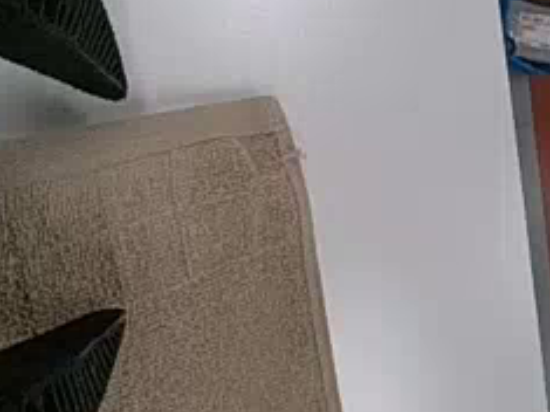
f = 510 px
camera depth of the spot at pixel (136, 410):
21.6 cm
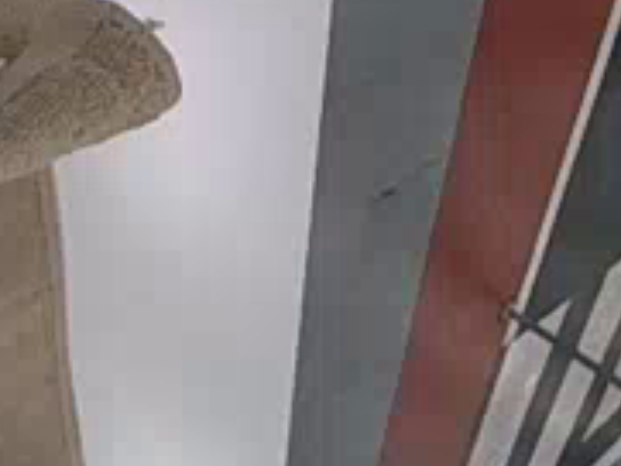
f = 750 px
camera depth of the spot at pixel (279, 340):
65.8 cm
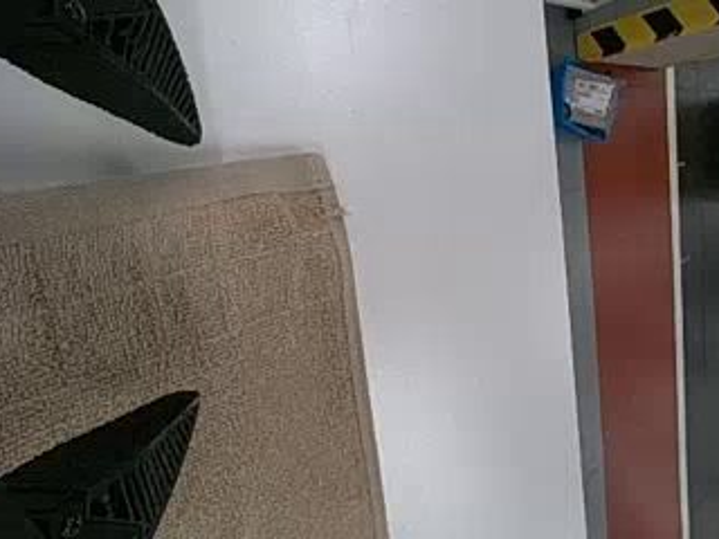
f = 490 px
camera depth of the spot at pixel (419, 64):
27.7 cm
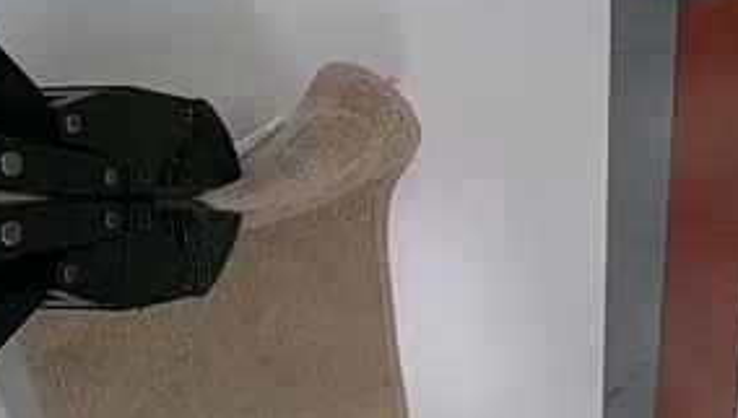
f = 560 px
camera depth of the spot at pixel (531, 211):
38.1 cm
